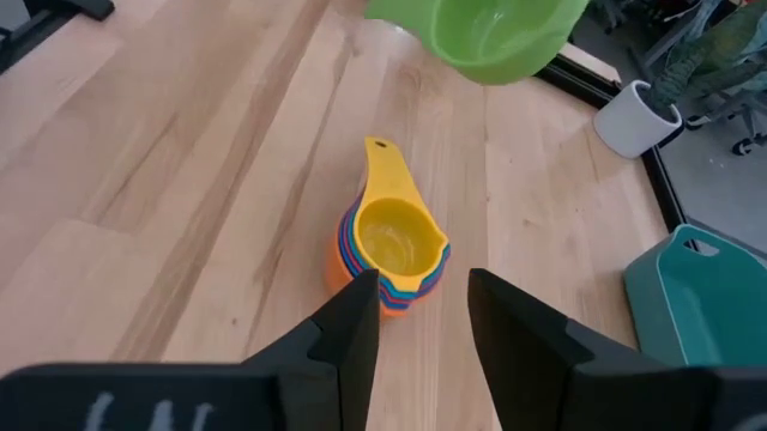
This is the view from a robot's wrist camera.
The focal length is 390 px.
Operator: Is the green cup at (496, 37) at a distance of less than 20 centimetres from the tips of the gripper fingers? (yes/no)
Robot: Yes.
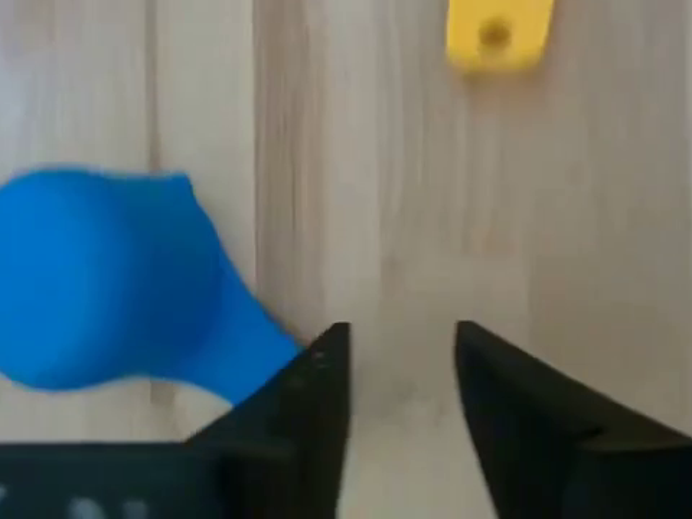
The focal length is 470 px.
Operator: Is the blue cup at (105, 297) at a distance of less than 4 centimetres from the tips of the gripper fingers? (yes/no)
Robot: No.
